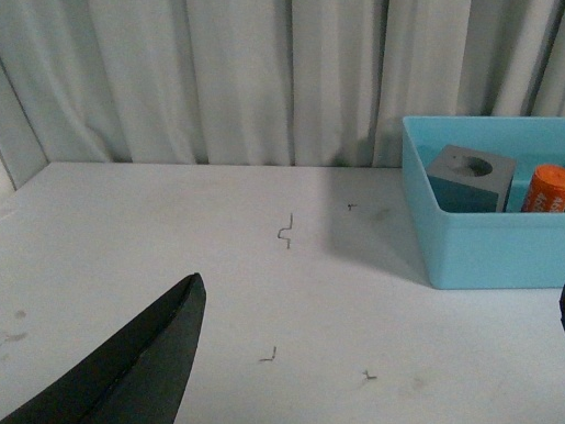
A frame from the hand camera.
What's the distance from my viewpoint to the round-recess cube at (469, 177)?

19.6 inches

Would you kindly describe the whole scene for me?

A worn white table with a few dark marks stands in front of pale grey curtains. On the right is a light blue bin containing a grey block with a round recess and an orange cylindrical object with pale lettering. A dark gripper finger reaches in from the lower left, and a bit of another shows at the right edge.

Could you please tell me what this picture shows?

It shows a white tabletop with a light blue bin holding a grey block and an orange object, with pale curtains behind and dark gripper fingers at the edges.

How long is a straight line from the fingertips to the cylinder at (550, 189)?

16.6 inches

